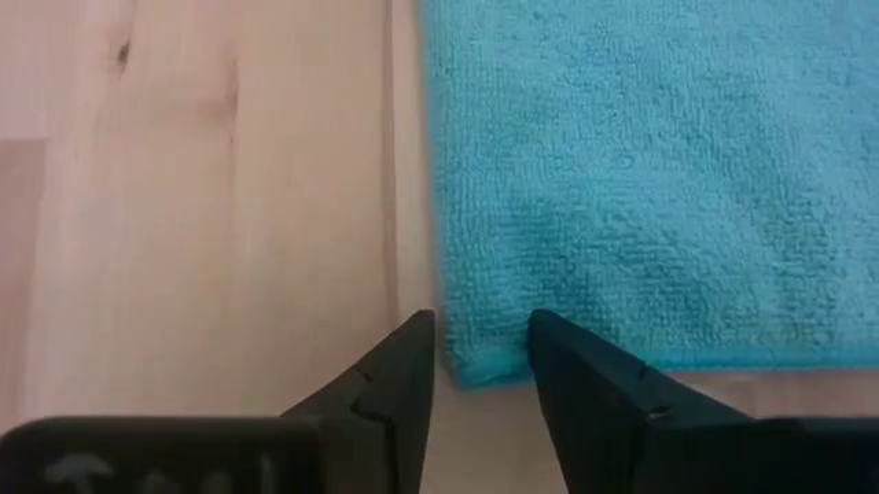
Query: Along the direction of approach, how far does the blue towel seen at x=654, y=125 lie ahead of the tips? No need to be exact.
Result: 2cm
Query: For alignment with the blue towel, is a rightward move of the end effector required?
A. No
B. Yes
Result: B
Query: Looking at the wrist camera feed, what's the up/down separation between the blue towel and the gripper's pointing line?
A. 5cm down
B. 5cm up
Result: B
